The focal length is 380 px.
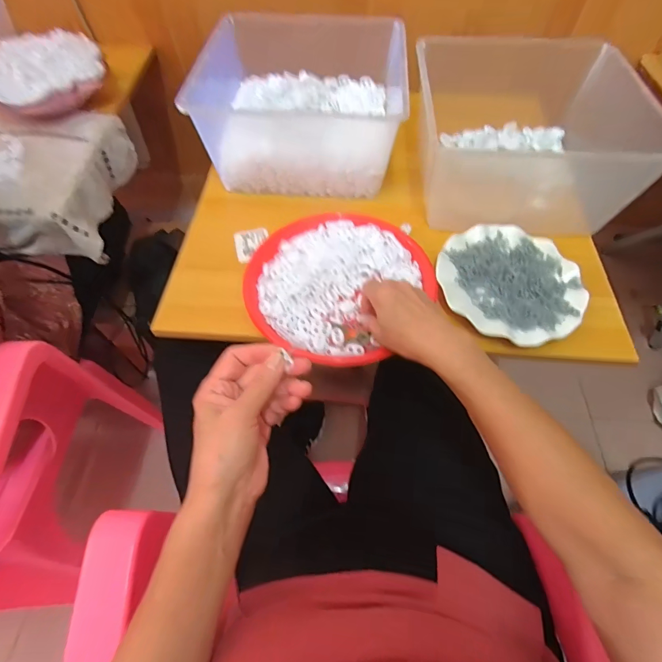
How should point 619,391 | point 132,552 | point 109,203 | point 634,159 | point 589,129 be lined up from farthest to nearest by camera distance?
point 619,391 → point 109,203 → point 589,129 → point 634,159 → point 132,552

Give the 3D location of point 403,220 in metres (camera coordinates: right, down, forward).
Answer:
(0.114, -0.173, 0.595)

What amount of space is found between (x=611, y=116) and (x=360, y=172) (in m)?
0.399

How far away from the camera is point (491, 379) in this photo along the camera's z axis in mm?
326

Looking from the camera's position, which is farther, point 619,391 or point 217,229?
point 619,391

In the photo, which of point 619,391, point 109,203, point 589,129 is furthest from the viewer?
point 619,391

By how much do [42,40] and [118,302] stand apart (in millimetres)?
486

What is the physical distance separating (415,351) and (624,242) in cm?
103.8

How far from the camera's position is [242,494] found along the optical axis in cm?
27.9

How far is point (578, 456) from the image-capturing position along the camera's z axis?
29.0cm

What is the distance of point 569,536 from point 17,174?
2.830ft

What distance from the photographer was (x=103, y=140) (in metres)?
0.683

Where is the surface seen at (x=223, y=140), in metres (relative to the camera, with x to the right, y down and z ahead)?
(-0.159, -0.281, 0.559)

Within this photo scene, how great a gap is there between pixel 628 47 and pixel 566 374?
0.705 m

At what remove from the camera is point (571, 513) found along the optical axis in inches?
10.93

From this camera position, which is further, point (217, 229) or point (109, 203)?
point (109, 203)

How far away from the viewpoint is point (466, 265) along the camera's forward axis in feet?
1.650

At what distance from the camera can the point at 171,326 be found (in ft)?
1.621

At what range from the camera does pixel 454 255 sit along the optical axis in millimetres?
505

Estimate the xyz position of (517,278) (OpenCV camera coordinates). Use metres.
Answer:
(0.242, -0.068, 0.494)

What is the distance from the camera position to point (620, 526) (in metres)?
0.265

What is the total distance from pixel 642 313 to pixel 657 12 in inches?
26.48

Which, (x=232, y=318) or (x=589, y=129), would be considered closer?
(x=232, y=318)
